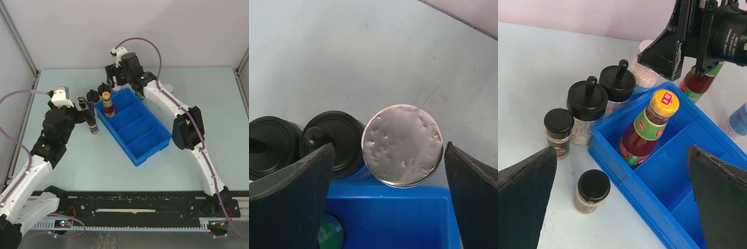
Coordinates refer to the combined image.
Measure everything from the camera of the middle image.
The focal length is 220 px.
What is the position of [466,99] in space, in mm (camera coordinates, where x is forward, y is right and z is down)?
(297, 128, -34)

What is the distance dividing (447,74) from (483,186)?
25.0 cm

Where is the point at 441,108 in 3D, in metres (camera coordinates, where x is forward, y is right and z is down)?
(0.301, 0.093, -0.022)

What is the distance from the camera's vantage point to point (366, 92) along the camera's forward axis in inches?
12.85

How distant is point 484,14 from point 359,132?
0.808 feet

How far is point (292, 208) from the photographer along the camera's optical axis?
8.8cm

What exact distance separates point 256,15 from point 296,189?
1.329ft

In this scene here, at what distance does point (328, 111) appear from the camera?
212 millimetres

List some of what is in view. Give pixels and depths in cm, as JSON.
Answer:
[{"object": "pale jar", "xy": [403, 145], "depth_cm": 15.2}]

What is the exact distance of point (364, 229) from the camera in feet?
0.926

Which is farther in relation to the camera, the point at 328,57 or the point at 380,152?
the point at 328,57

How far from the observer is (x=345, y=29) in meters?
0.355

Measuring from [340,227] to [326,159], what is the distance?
0.176 m

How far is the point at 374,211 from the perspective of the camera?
0.284 metres

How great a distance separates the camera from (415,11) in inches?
13.39

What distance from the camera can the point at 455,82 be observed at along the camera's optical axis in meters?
0.305

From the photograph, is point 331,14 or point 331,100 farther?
point 331,14

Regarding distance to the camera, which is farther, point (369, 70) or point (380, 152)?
point (369, 70)
